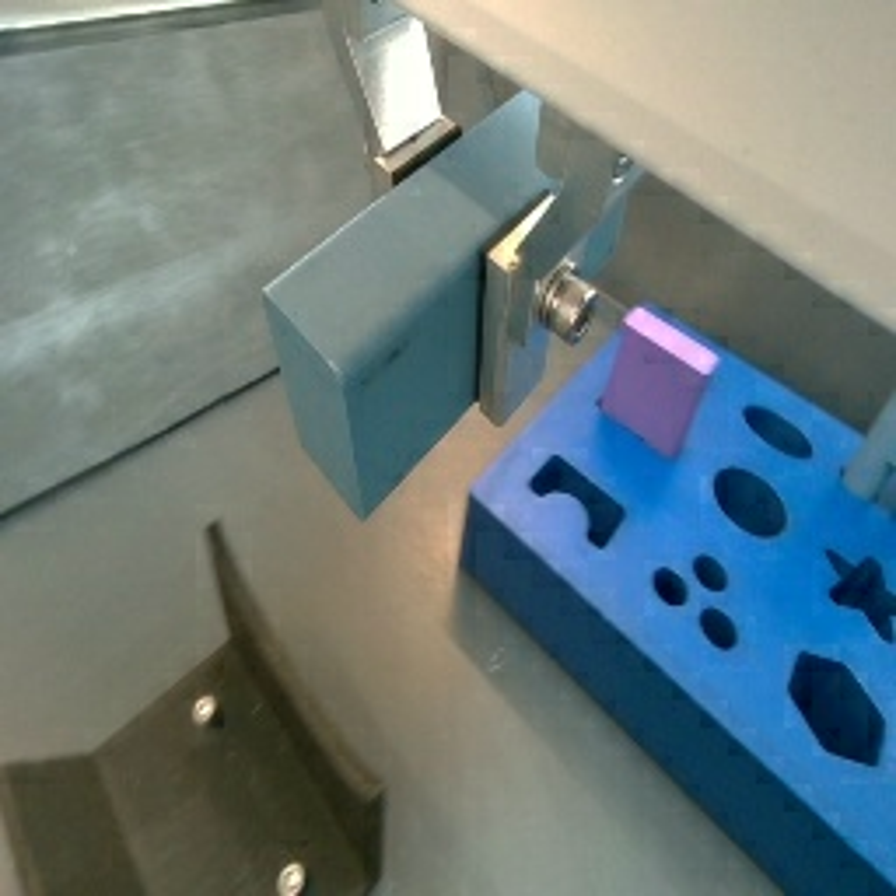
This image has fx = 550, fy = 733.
How far should the jaws open to grab the pink cube? [m]
Answer:
0.051 metres
Is the pink cube nearer the camera than the thick bright blue square board at column 729, row 603, or is it the reverse?
Answer:
the thick bright blue square board
